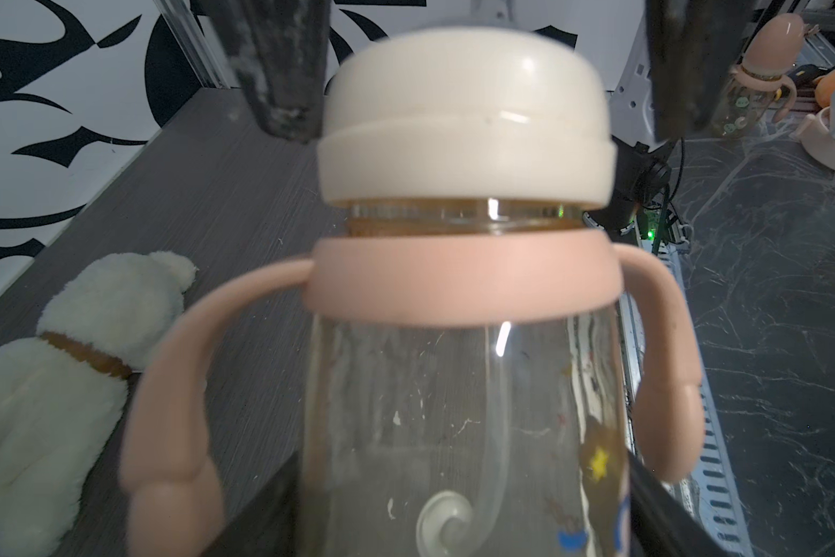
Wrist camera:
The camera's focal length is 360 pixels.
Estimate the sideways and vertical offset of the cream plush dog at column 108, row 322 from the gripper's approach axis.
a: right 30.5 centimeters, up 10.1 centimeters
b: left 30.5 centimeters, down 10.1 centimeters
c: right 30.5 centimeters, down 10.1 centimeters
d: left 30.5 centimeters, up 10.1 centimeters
b

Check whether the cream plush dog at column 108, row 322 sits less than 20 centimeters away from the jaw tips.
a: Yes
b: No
b

